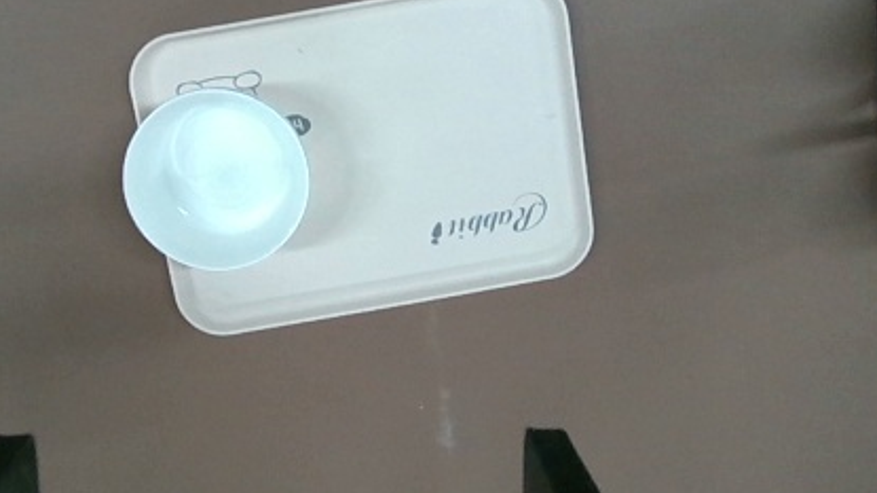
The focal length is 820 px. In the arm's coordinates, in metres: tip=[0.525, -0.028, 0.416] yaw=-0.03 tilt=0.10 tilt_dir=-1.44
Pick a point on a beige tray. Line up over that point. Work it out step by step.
Beige tray: pixel (468, 128)
Going straight down, the gripper lands at: (311, 112)
Gap right in the image: about 0.110 m
Gap up in the image: about -0.014 m
Image right, in the arm's axes = (cos(yaw), sin(yaw)) = (cos(-0.03), sin(-0.03)) = (1.000, -0.030)
Image up, in the arm's axes = (-sin(yaw), cos(yaw)) = (0.030, 1.000)
Move = gap right * image right + gap up * image up = 0.110 * (1.000, -0.030) + (-0.014) * (0.030, 1.000) = (0.110, -0.017) m
Target = tip + move = (0.525, -0.028) + (0.110, -0.017) = (0.635, -0.045) m
Distance to move = sqrt(0.110^2 + (-0.017)^2) = 0.111 m
Already lined up (within 0.02 m)? 0.111 >= 0.02, so no
